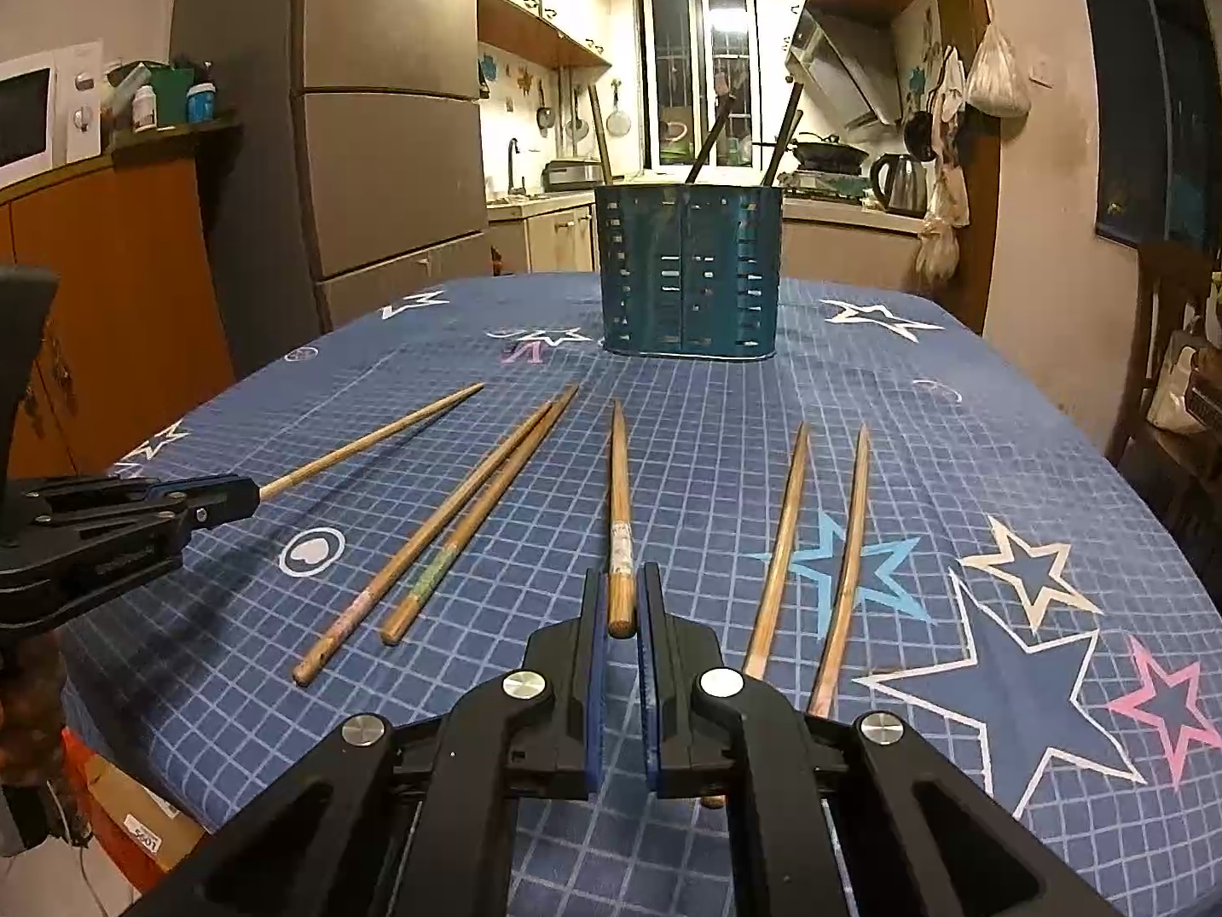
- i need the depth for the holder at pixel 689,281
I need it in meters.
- 0.388 m
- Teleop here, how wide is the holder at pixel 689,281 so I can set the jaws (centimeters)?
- 14.0 cm
